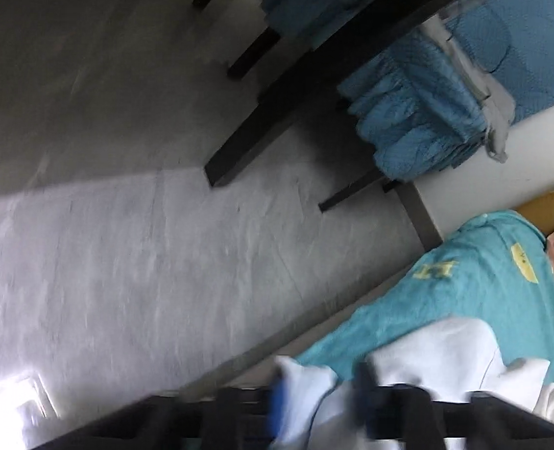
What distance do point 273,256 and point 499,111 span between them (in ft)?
2.056

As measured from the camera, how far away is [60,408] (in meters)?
0.355

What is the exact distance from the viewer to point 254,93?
2.944ft

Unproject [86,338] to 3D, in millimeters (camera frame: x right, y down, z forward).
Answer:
(-261, 139, 424)

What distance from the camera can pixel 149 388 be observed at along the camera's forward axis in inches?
17.50

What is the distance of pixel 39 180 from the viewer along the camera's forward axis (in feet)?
1.561

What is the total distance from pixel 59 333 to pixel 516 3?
4.135ft

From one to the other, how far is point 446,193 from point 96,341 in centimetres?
100.3

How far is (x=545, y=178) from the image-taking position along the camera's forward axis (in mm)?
815

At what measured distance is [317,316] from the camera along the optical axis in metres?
0.702

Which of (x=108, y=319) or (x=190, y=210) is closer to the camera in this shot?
(x=108, y=319)

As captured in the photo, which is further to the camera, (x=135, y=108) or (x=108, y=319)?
(x=135, y=108)

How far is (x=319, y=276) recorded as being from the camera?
2.481 ft

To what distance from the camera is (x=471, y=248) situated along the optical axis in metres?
0.381

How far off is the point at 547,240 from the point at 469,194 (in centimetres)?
39.2

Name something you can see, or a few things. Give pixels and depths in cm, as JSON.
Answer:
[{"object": "grey floor", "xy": [75, 236], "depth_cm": 47.8}, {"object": "shirt", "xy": [443, 359], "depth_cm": 16.1}]

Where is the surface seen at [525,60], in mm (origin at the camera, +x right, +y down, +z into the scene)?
(648, -488, 751)

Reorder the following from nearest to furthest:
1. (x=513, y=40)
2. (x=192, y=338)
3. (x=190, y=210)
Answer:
(x=192, y=338) → (x=190, y=210) → (x=513, y=40)
